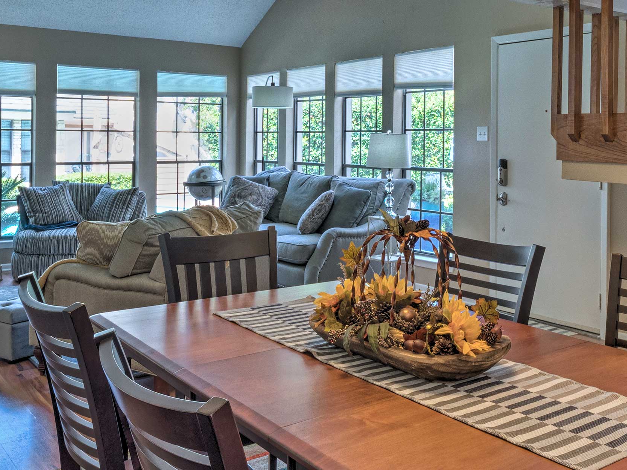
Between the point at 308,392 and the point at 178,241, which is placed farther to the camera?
the point at 178,241

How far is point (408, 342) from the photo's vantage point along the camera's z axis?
173 cm

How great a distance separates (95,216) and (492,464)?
6.70m

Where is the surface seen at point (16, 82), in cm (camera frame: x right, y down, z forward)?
(-301, -158, 784)

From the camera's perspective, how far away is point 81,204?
24.9 ft

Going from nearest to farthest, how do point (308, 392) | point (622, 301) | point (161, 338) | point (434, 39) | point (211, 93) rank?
point (308, 392)
point (161, 338)
point (622, 301)
point (434, 39)
point (211, 93)

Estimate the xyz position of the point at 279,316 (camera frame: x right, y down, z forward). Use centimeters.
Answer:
(-9, 24, 232)

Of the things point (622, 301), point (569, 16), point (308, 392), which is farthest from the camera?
point (622, 301)

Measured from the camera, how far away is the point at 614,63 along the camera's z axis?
3.38 metres

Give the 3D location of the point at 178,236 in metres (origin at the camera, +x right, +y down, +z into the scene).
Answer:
(-0.56, 0.00, 3.24)

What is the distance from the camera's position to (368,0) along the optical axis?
690 cm

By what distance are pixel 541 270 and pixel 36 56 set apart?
18.4 feet

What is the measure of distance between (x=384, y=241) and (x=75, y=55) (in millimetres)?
7105

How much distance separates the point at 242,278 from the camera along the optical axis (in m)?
2.86

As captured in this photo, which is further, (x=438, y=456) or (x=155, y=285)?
(x=155, y=285)

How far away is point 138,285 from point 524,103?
118 inches

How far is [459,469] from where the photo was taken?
4.20 feet

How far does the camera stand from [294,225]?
687 centimetres

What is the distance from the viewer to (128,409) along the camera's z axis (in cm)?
120

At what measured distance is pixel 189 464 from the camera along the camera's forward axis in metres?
1.13

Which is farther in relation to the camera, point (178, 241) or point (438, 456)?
point (178, 241)

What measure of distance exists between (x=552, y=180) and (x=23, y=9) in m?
5.41

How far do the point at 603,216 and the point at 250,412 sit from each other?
12.2 ft
